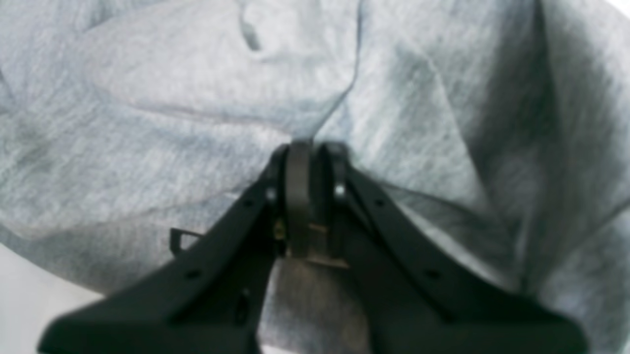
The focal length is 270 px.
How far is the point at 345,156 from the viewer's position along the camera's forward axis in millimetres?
97

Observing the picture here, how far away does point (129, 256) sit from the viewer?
0.391 feet

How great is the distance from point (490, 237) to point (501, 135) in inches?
1.53

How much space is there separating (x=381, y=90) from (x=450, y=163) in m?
0.04

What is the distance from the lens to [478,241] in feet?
0.33

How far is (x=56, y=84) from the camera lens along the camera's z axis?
0.12 meters

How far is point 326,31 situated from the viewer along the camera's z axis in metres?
0.10

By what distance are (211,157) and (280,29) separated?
2.29 inches

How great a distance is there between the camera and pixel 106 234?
120 millimetres

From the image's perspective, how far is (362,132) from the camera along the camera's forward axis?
103 mm

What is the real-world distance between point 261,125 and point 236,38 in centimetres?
3.5

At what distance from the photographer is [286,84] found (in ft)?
0.34

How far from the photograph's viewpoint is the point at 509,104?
0.327ft

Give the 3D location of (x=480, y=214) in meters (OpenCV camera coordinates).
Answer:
(0.062, 0.014, 0.101)

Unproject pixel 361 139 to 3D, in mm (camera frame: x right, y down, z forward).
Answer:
(17, -14, 103)

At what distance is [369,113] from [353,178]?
28 millimetres

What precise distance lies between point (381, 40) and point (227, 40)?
61 millimetres

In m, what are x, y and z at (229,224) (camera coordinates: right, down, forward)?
(-0.024, 0.013, 0.074)
